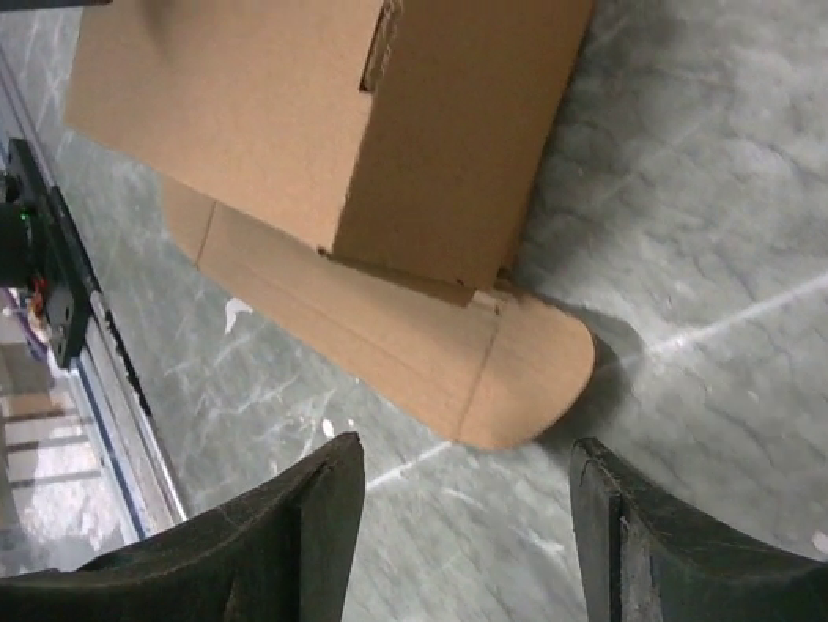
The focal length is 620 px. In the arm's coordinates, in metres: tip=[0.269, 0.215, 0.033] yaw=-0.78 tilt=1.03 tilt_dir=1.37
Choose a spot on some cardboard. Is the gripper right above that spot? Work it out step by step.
Cardboard: at (372, 126)
Spot straight below the gripper: (525, 433)
Error right in the picture ≈ 0.005 m (as if seen from straight overhead; perspective puts the point's pixel left of the landing spot)
Error up in the picture ≈ 0.065 m
Picture right, in the arm's axes = (cos(yaw), sin(yaw)) = (cos(-0.78), sin(-0.78)) = (0.711, -0.703)
Picture up, in the arm's axes = (-sin(yaw), cos(yaw)) = (0.703, 0.711)
Move = error right · picture right + error up · picture up = 0.005 · (0.711, -0.703) + 0.065 · (0.703, 0.711) = (0.049, 0.043) m
New position = tip + move = (0.269, 0.215) + (0.049, 0.043) = (0.318, 0.258) m
Length of the move = √(0.049² + 0.043²) = 0.065 m
Lined up (within 0.02 m)? 0.065 ≥ 0.02, so no
